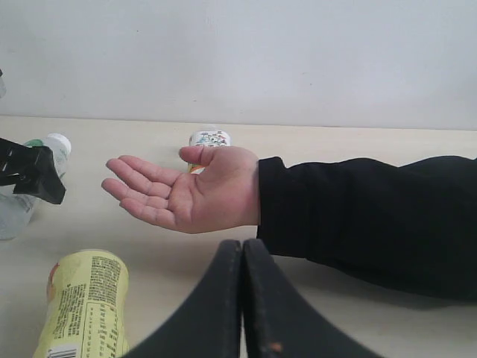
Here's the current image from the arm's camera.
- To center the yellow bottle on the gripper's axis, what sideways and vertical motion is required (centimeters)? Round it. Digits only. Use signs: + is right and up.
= (-11, -11)
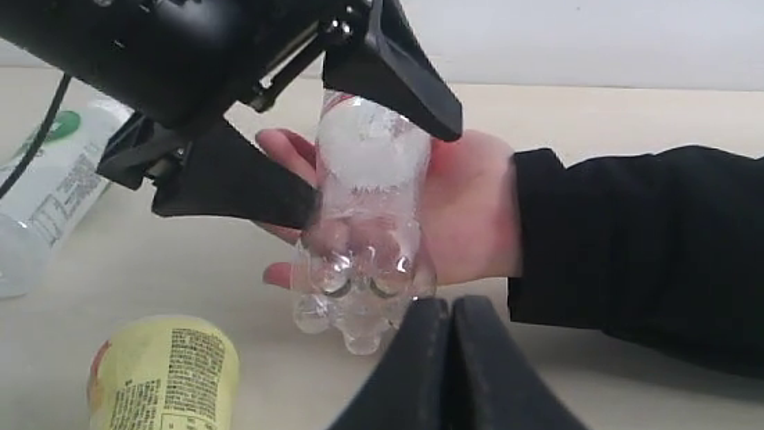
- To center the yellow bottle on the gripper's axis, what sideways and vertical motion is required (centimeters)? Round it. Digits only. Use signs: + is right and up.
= (-11, -11)
